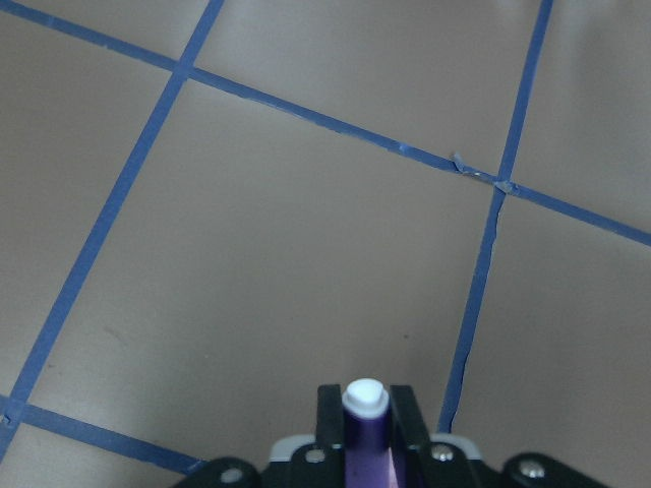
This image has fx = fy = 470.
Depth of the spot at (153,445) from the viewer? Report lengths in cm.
about 27.0 cm
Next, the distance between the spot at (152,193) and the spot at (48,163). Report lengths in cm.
about 6.9 cm
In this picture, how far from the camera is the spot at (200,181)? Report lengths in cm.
about 31.7 cm
